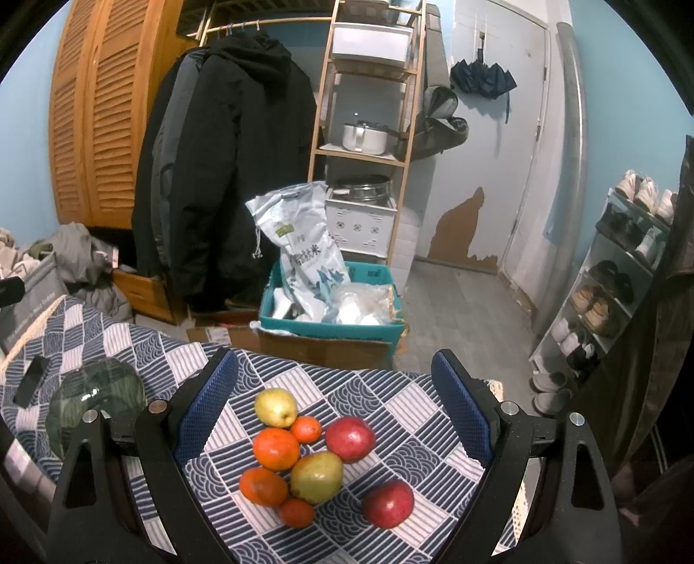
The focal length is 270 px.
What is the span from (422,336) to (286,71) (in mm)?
1156

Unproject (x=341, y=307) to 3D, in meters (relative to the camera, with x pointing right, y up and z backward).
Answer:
(0.014, -0.066, -0.662)

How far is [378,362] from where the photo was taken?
68.7cm

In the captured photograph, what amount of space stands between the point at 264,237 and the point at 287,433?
0.48 meters

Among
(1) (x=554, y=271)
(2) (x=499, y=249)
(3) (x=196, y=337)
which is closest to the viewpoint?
(3) (x=196, y=337)

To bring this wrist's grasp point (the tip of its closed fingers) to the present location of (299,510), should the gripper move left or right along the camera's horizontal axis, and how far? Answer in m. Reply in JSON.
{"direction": "left", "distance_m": 0.046}

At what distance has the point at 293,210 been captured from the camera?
25.40 inches

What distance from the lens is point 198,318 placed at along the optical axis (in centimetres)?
89.1

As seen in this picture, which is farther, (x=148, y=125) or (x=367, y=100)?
(x=367, y=100)

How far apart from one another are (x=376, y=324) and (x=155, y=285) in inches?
32.00

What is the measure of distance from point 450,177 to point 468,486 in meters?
1.56

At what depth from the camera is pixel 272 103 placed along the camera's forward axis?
650 mm

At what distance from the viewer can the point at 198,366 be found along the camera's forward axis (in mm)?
412

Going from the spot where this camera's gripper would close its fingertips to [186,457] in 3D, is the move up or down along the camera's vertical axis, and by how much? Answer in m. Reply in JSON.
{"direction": "down", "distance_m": 0.019}

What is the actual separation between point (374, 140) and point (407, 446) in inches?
31.36

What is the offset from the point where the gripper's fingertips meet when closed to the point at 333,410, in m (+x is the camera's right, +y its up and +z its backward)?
(-0.004, -0.180, -0.281)

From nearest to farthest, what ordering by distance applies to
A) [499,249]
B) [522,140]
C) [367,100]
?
[367,100], [522,140], [499,249]

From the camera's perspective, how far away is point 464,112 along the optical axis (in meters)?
1.19

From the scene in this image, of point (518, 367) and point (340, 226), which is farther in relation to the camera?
point (518, 367)

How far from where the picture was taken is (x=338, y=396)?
1.401 feet

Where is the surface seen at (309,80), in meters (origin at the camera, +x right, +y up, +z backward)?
(-0.100, 0.762, -0.806)

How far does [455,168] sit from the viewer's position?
1.39 meters

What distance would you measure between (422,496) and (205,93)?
0.93m

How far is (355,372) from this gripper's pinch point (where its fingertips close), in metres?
0.35

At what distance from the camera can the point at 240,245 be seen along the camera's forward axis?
711 millimetres

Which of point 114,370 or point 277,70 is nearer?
point 114,370

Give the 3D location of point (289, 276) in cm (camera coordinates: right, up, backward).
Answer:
(-11.7, 1.1, -67.1)
